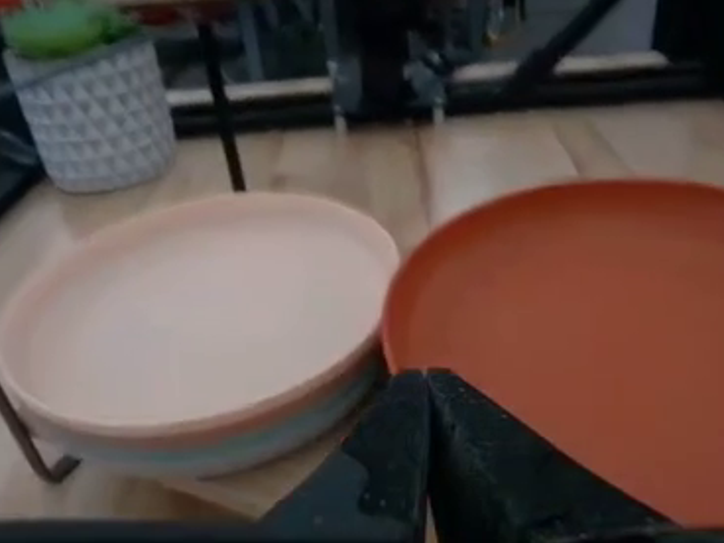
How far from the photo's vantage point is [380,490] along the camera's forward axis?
64 millimetres

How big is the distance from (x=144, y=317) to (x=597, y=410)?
0.236 meters

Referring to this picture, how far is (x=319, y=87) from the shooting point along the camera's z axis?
0.800 metres

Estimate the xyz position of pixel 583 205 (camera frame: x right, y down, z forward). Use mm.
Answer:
(108, -32, 309)

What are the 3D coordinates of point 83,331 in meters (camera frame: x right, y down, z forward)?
(-0.141, 0.031, 0.325)

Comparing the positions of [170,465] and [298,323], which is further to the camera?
[298,323]

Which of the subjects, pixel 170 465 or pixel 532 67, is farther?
pixel 532 67

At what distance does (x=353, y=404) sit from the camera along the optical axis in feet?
0.894

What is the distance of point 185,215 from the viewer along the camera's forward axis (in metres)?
0.377

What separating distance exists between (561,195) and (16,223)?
19.44 inches

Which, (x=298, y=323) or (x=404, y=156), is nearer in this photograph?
(x=298, y=323)

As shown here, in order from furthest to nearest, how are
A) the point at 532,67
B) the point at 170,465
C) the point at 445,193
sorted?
the point at 532,67
the point at 445,193
the point at 170,465

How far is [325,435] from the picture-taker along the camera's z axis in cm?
26.9

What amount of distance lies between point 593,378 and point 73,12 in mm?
557

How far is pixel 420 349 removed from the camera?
9.81 inches

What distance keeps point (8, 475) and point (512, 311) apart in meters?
0.266

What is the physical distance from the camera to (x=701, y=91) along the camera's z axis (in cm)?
70.6

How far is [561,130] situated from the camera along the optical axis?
2.160 feet

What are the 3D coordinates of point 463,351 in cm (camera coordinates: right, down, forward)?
(4.1, 3.2, 25.4)

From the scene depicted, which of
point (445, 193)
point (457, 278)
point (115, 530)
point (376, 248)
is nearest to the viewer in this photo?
point (115, 530)

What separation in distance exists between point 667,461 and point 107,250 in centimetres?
29.2

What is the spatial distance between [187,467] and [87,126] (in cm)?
44.4

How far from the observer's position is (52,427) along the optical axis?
0.248m
